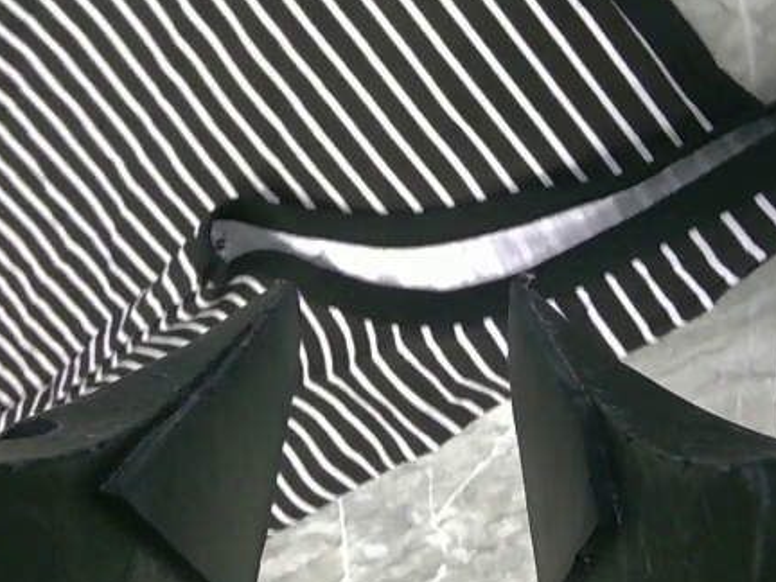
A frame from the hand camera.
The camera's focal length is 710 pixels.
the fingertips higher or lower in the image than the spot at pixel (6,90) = lower
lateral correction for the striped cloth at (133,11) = left
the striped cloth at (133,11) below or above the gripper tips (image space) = above
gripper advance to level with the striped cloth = 4.6 inches
